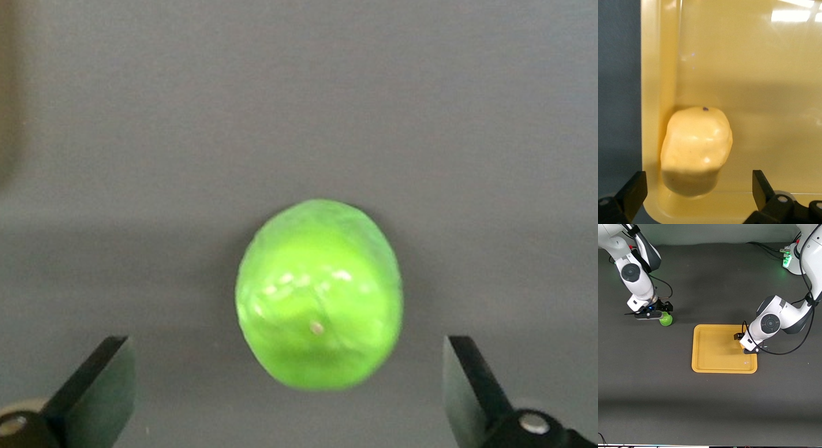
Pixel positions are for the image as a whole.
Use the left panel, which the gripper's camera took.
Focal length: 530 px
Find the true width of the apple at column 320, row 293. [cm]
7.0 centimetres

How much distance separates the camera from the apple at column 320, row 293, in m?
0.205 metres

